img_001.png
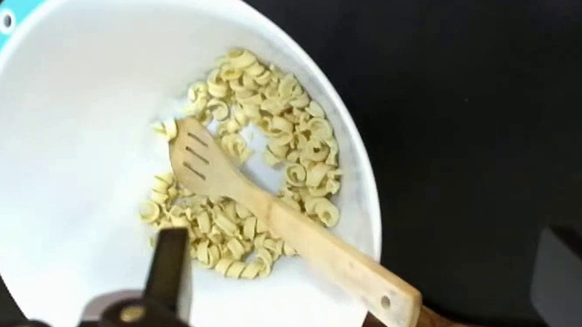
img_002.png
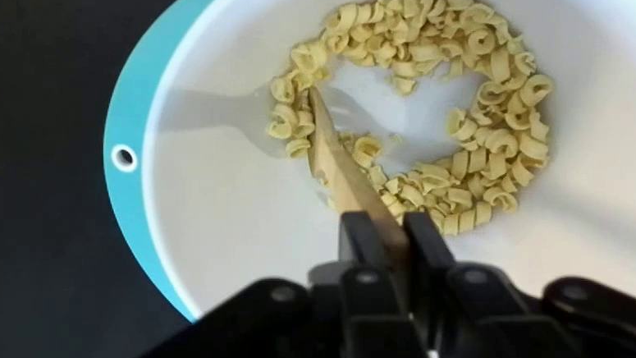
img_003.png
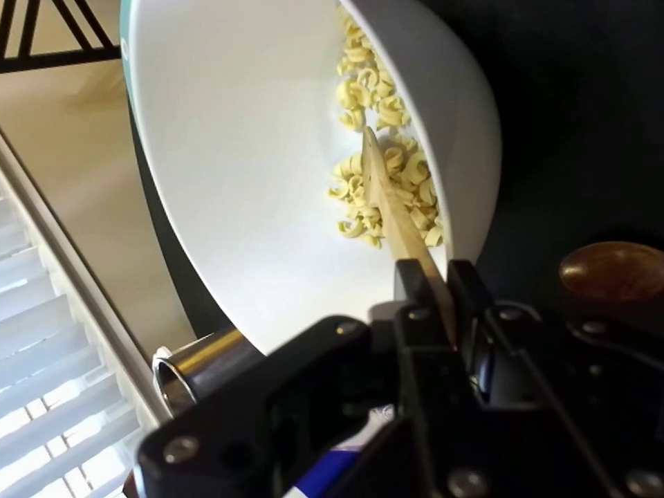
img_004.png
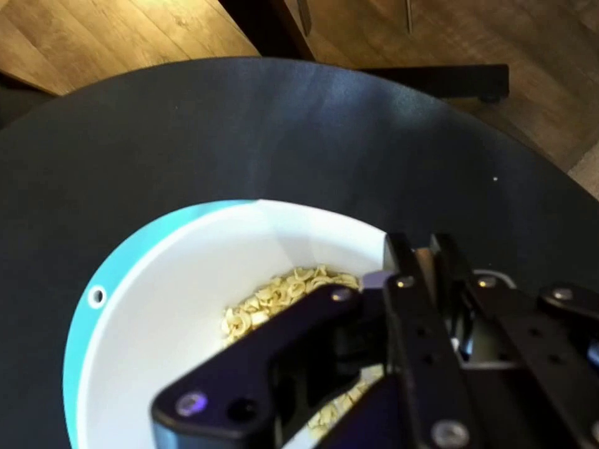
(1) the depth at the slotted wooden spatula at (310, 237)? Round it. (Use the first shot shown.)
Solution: 0.39 metres
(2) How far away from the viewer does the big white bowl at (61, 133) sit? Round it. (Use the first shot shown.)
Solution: 0.47 metres
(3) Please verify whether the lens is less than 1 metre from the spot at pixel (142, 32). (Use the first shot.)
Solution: Yes
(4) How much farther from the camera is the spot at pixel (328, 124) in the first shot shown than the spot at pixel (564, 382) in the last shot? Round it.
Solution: 0.40 metres
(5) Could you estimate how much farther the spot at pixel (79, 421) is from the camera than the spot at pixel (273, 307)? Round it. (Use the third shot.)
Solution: 0.52 metres
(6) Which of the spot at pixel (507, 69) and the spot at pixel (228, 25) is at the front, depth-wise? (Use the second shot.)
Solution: The spot at pixel (228, 25)
